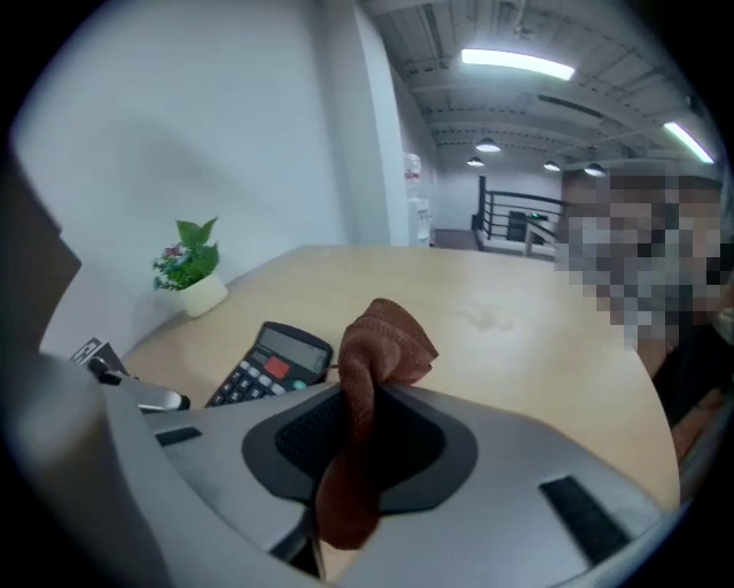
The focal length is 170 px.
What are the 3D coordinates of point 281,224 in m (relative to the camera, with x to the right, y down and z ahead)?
(-0.367, -0.297, 0.680)

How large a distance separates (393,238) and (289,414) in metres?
1.245

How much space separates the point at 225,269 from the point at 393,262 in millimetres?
560

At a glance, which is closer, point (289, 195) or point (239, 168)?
point (239, 168)

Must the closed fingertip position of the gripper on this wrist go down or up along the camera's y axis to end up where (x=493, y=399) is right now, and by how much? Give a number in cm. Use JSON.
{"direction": "down", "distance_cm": 5.6}

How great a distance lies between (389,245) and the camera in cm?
116.9

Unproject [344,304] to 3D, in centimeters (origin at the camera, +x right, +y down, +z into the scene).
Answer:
(-3.9, 2.3, 31.5)

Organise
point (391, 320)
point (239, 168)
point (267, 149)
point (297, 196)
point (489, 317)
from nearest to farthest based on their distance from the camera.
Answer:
point (391, 320) < point (489, 317) < point (239, 168) < point (267, 149) < point (297, 196)

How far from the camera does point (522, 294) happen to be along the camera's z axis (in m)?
0.264

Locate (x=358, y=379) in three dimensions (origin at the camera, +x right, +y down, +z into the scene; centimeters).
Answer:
(-0.4, 4.8, 8.9)

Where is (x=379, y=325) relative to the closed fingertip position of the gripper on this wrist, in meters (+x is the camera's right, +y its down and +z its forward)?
(0.015, -0.032, 0.001)

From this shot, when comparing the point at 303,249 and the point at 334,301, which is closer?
the point at 334,301

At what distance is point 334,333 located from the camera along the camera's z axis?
0.826 ft

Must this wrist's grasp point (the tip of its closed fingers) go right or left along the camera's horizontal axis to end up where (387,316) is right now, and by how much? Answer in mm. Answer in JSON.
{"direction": "right", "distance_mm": 21}

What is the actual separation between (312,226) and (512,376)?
0.933 metres

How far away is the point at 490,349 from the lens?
18.7cm

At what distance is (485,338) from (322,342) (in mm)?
211

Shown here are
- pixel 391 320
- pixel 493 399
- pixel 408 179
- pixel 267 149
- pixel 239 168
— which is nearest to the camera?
pixel 391 320

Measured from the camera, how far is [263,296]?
0.380m

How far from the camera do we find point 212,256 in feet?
1.124

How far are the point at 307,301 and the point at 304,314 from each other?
0.042 m

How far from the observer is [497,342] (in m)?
0.193

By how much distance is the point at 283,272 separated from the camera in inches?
19.55

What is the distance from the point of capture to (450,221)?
221.53 inches

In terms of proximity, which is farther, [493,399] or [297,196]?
[297,196]

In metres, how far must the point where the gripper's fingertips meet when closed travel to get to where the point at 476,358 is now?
0.162

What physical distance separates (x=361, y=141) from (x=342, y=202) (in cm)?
40.2
